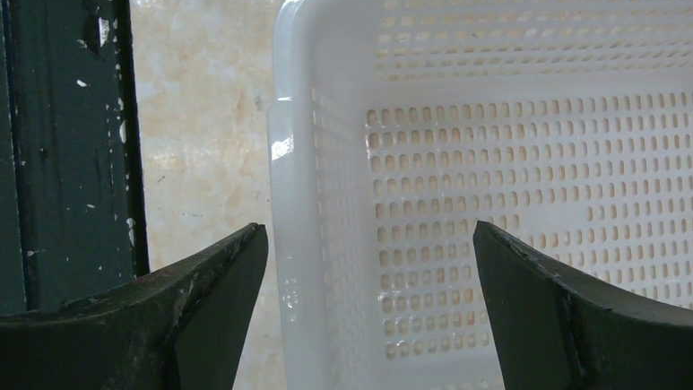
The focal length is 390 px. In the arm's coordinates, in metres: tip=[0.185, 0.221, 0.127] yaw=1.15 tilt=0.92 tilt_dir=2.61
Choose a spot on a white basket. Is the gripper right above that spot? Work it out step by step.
White basket: pixel (521, 94)
Spot straight below the gripper: (352, 218)
Error right in the picture ≈ 0.124 m
Error up in the picture ≈ 0.087 m
Picture right, in the arm's axes = (cos(yaw), sin(yaw)) = (cos(1.15), sin(1.15)) = (0.408, 0.913)
Picture up, in the arm's axes = (-sin(yaw), cos(yaw)) = (-0.913, 0.408)
Move = error right * picture right + error up * picture up = 0.124 * (0.408, 0.913) + 0.087 * (-0.913, 0.408) = (-0.029, 0.149) m
Goal = tip + move = (0.185, 0.221) + (-0.029, 0.149) = (0.156, 0.370) m
Distance to move = sqrt((-0.029)^2 + 0.149^2) = 0.152 m
Lined up (within 0.02 m)? 0.152 >= 0.02, so no
